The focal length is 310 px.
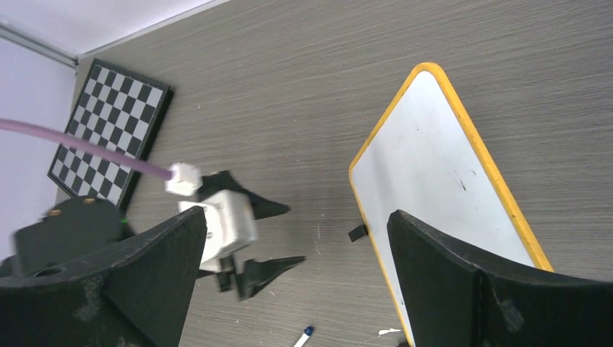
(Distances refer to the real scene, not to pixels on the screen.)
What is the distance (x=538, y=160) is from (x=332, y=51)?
0.307 meters

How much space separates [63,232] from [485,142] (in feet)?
1.340

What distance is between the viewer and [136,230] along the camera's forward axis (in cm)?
61.3

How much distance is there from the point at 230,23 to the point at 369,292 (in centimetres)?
52.7

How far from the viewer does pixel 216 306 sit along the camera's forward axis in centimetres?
49.4

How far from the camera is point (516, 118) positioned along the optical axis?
13.71 inches

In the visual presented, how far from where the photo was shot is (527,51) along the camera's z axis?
13.96 inches

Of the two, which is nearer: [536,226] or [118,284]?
[118,284]

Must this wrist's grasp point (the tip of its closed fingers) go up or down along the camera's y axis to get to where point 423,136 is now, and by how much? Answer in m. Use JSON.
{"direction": "up", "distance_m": 0.050}

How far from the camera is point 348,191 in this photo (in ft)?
1.397

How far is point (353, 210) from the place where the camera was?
16.46 inches

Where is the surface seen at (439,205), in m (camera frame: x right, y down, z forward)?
(0.106, 0.022, 0.242)

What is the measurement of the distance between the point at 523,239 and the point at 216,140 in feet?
1.576

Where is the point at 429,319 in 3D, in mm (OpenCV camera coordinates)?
(42, 47, 103)

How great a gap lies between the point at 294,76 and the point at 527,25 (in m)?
0.308

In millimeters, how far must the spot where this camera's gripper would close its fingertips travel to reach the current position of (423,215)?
157

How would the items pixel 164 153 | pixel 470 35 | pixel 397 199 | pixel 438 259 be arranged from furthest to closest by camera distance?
pixel 164 153
pixel 470 35
pixel 397 199
pixel 438 259

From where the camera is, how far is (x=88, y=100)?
2.425 feet

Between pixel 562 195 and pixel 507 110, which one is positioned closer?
pixel 562 195

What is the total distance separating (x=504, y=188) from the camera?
0.604 ft

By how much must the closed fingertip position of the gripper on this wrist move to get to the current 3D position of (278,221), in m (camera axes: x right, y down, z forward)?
(-0.033, 0.048, 0.318)

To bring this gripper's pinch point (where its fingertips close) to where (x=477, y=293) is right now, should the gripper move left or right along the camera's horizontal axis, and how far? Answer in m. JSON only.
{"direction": "right", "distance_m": 0.045}

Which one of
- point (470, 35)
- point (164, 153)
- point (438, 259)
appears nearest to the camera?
point (438, 259)

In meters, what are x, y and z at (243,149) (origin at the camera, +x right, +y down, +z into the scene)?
(-0.099, -0.047, 0.523)

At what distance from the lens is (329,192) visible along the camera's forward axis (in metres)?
0.438

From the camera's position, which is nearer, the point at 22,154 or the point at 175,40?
the point at 175,40
